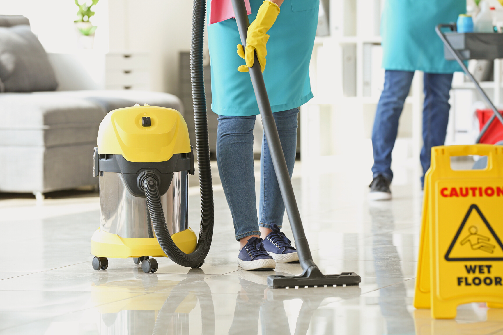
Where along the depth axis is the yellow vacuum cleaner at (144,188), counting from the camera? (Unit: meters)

3.20

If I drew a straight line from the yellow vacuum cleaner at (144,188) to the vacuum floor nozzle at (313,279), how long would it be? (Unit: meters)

0.62

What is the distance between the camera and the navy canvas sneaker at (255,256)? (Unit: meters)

3.28

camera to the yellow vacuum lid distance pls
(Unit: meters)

3.18

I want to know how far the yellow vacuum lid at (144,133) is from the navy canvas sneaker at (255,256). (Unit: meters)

0.54

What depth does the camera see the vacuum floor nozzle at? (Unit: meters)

3.00

